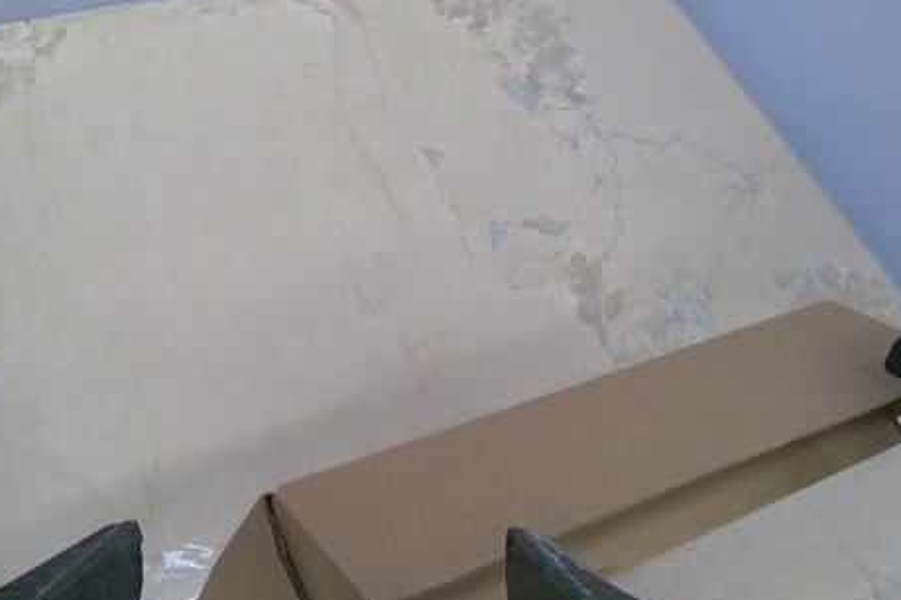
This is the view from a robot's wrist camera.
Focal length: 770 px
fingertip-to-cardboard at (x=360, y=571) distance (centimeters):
6.0
